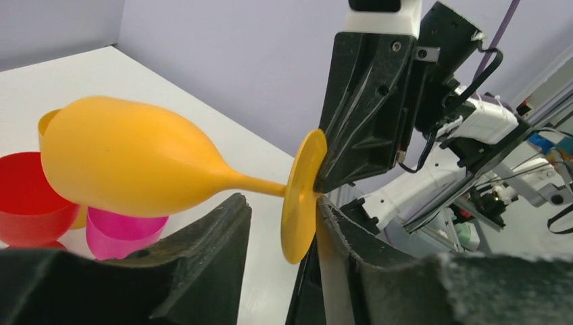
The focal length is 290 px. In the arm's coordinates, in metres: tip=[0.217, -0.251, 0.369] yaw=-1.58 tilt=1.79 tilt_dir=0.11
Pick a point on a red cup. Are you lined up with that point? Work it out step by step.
Red cup: at (27, 196)
Going straight down, the gripper lands: below the picture
Gap right in the picture ≈ -0.203 m
Gap up in the picture ≈ 0.126 m
Picture right, in the arm's axes = (cos(yaw), sin(yaw)) = (cos(-1.58), sin(-1.58)) = (-0.009, -1.000)
Picture up, in the arm's axes = (-sin(yaw), cos(yaw)) = (1.000, -0.009)
Move = gap right × picture right + gap up × picture up = -0.203 × (-0.009, -1.000) + 0.126 × (1.000, -0.009) = (0.128, 0.202) m
Goal = tip + move = (0.217, -0.251) + (0.128, 0.202) = (0.345, -0.049) m
Distance to move = √(0.128² + 0.202²) = 0.239 m
Lined up (within 0.02 m)? 0.239 ≥ 0.02, so no
